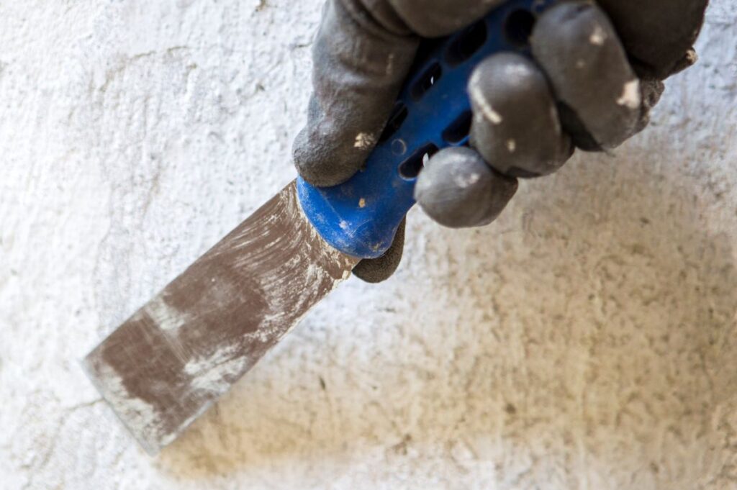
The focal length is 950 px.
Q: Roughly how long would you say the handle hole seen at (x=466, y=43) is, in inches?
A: 0.8 inches
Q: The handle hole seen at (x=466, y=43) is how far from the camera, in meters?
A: 0.346 meters
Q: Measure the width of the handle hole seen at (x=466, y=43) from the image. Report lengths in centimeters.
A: 0.9 centimeters
